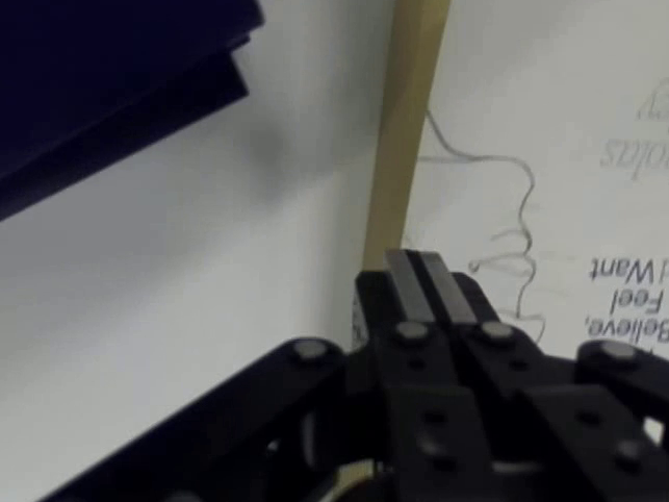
<question>Tell me the distance between the camera and the point at (489, 295).</question>
<answer>20 cm.</answer>
<question>Tell me the distance from the viewpoint to the point at (81, 357).</question>
<answer>20 cm.</answer>
<question>Would you say the point at (69, 337) or the point at (209, 73) is farther from the camera?</question>
<answer>The point at (69, 337).</answer>
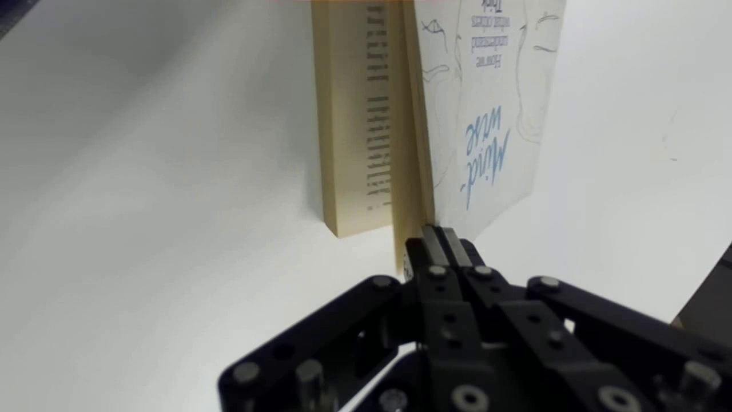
<question>Tell me the distance between the camera and the point at (89, 276).</question>
<answer>20 cm.</answer>
<question>Tell me the distance from the viewpoint to the point at (410, 118).</question>
<answer>15 cm.</answer>
<question>Would you say the point at (688, 152) or the point at (58, 170) is farther from the camera?</question>
<answer>The point at (688, 152).</answer>
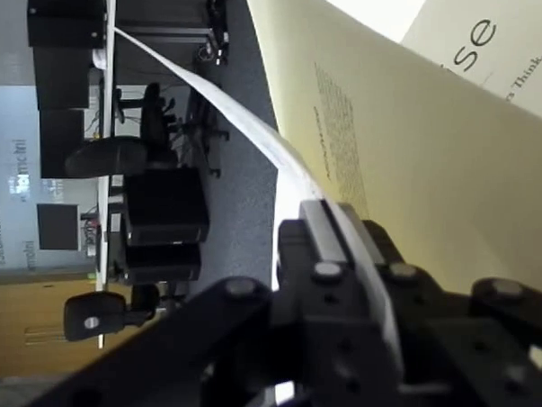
<question>Tell me the distance between the camera and the point at (188, 40).</question>
<answer>422 cm.</answer>
<question>Tell me the distance from the viewpoint to the point at (116, 284).</question>
<answer>539 cm.</answer>
<question>Would you say the point at (342, 265) or the point at (119, 2) is farther from the camera?</question>
<answer>The point at (119, 2).</answer>
